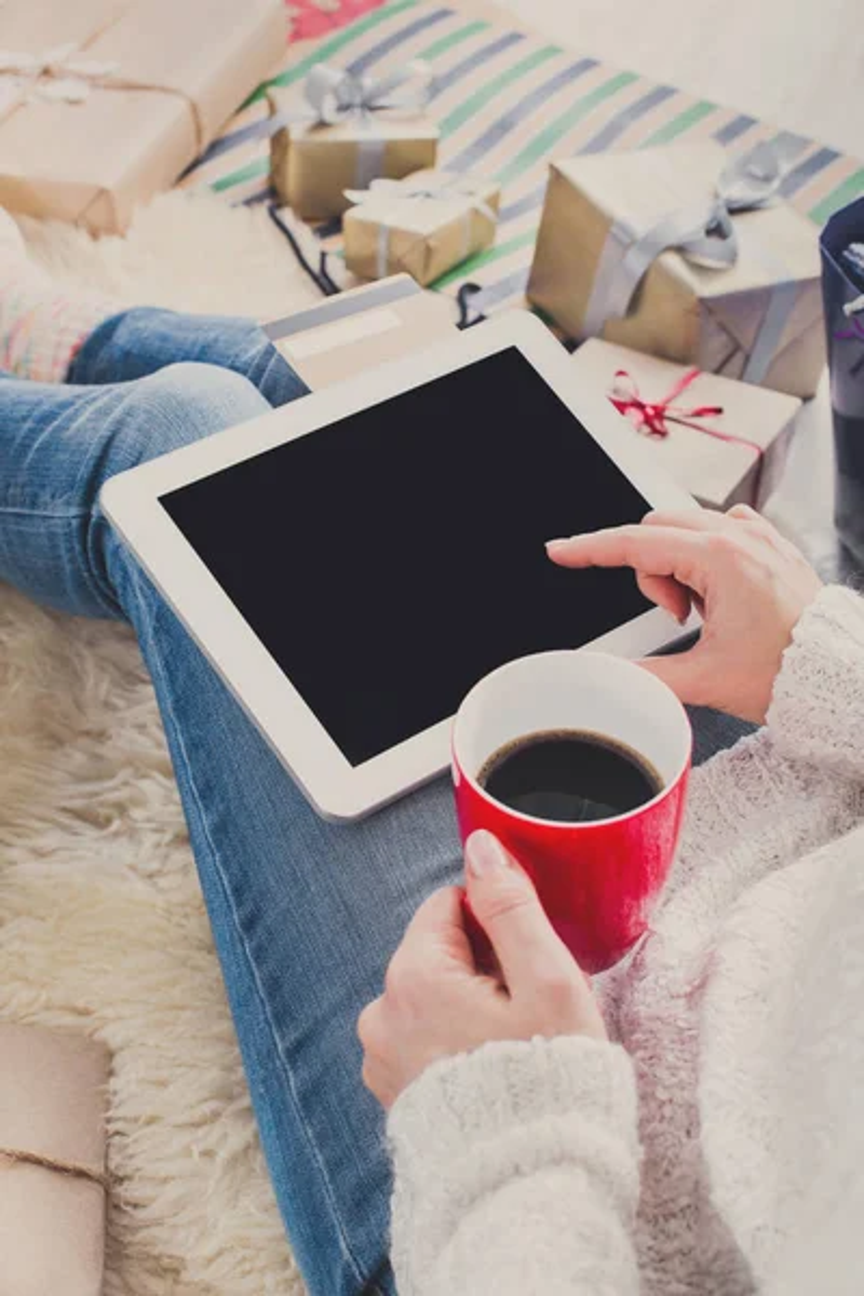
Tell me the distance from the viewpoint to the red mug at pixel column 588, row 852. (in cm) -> 68.1 centimeters from the camera.
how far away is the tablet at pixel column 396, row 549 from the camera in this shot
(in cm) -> About 87.8 centimeters.
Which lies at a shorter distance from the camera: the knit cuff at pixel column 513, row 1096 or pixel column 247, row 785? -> I'd say the knit cuff at pixel column 513, row 1096.
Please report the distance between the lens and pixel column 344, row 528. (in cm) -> Maybe 87.9 centimeters.
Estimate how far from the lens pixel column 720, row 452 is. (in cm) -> Close to 122.7 centimeters.
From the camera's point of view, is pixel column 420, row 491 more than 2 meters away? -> no
